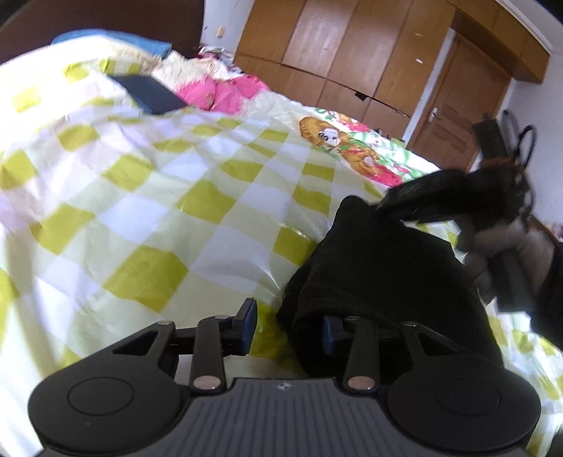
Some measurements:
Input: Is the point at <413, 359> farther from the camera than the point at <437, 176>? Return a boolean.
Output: False
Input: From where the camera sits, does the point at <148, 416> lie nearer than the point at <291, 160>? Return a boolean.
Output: True
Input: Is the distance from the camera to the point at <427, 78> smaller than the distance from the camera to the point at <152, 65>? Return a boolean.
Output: False
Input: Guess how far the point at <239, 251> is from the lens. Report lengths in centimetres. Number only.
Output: 22.4
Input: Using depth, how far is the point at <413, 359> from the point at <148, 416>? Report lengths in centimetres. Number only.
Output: 7.3
